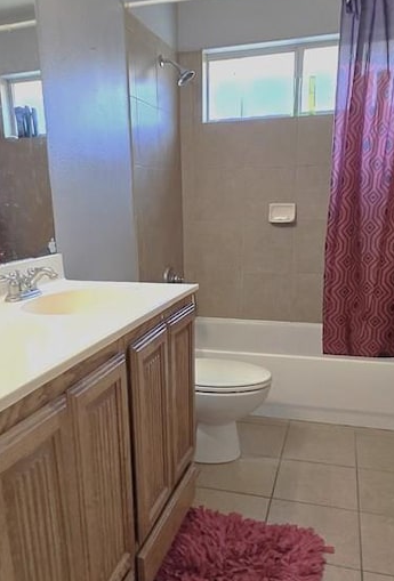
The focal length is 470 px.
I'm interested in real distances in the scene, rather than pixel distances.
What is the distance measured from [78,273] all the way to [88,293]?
0.33 meters

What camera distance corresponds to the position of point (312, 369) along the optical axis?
237cm

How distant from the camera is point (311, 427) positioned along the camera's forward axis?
2.39m

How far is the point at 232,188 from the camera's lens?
3.02m

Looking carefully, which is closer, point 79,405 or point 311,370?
point 79,405

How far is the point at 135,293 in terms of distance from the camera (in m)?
1.51

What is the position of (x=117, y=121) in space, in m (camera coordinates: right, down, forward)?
(-0.37, -0.78, 2.14)

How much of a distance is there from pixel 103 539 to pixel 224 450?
109 centimetres

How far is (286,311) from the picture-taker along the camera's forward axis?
120 inches

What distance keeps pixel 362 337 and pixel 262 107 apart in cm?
155

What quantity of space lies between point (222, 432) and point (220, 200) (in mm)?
1551

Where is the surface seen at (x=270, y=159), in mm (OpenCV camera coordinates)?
(452, -819, 2919)

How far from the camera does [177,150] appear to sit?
3002 millimetres

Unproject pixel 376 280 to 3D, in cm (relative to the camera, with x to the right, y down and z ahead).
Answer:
(90, -5, 239)

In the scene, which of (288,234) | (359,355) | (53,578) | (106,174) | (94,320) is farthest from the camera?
(288,234)

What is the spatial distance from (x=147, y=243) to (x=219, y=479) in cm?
126

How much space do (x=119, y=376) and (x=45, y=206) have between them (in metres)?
0.82

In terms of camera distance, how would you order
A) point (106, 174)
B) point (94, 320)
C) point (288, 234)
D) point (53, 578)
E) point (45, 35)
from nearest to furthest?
point (53, 578)
point (94, 320)
point (45, 35)
point (106, 174)
point (288, 234)

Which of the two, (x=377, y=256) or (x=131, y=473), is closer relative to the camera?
(x=131, y=473)

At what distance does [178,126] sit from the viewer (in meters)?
3.01

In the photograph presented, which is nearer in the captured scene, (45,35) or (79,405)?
(79,405)

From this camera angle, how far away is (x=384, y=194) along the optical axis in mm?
2334

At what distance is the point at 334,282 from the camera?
2465mm
